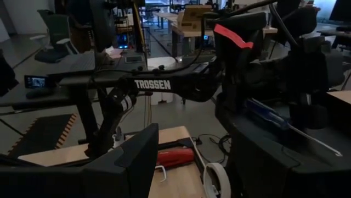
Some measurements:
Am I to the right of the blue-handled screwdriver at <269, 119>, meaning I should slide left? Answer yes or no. no
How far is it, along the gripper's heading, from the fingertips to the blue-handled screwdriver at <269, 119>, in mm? 196 millimeters
